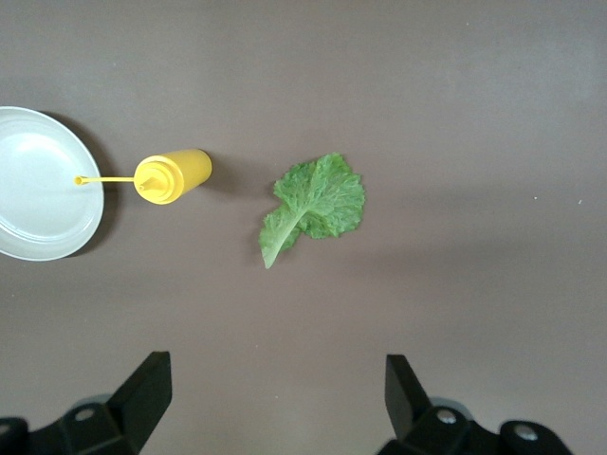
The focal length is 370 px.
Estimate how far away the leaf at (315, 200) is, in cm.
49.7
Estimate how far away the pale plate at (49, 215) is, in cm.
49.1
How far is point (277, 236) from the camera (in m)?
0.486
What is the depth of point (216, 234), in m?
0.517
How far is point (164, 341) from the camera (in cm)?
56.0
